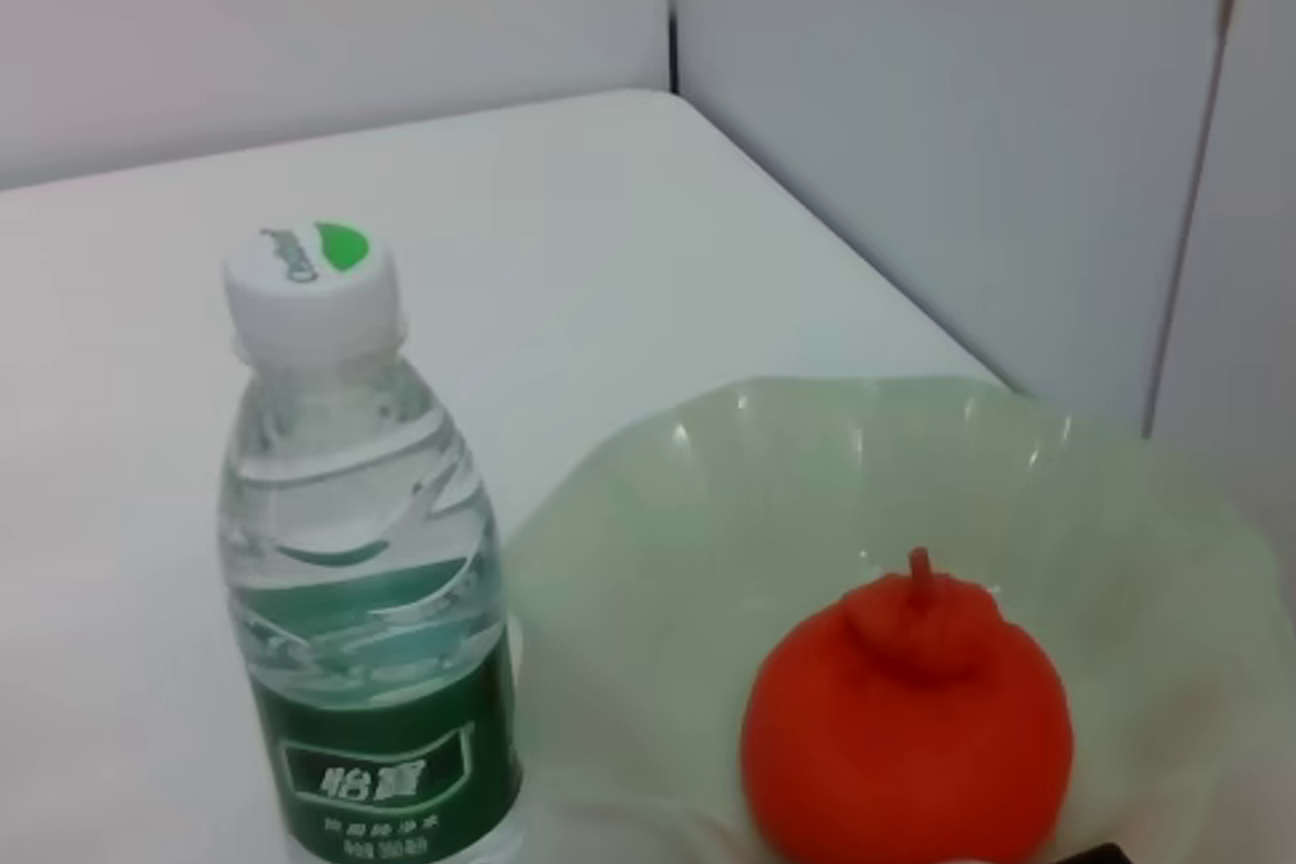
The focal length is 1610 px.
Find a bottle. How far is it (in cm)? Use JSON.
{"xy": [366, 617], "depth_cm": 34.5}
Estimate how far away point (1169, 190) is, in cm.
50.9
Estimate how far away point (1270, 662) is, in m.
0.423
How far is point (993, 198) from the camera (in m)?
0.602
